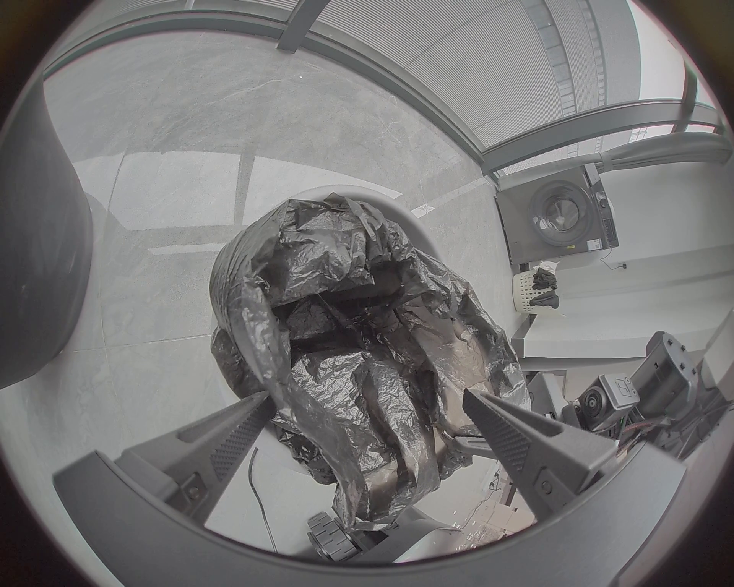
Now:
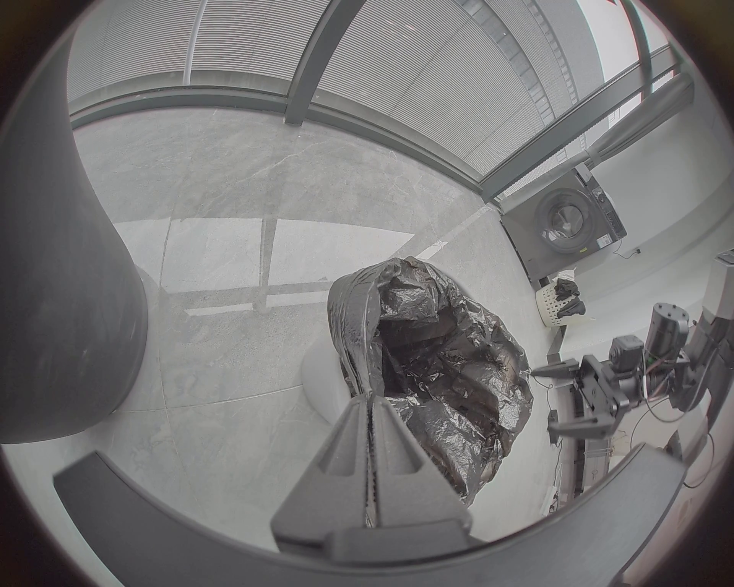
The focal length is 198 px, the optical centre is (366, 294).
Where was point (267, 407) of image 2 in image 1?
[202, 350]
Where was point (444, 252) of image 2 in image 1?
[429, 215]
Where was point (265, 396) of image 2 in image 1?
[201, 338]
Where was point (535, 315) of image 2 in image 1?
[508, 298]
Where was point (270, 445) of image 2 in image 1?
[205, 391]
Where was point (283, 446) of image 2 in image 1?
[218, 393]
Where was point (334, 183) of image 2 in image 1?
[317, 115]
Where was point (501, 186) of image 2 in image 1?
[504, 162]
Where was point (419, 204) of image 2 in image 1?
[410, 156]
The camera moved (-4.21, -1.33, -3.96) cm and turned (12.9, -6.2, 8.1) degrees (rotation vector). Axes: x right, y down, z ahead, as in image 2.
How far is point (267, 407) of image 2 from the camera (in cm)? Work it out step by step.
Match in image 1: (202, 350)
Lens distortion: too large to triangulate
Depth ~ 27.9 cm
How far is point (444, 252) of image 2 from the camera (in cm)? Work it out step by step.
Match in image 1: (429, 215)
Lens distortion: small
Without the rotation = (429, 215) rotated by (-12.9, 6.2, -8.1) degrees = (440, 252)
Disparity in x = 440 - 444 = -4 px, too small to triangulate
Depth ~ 71.6 cm
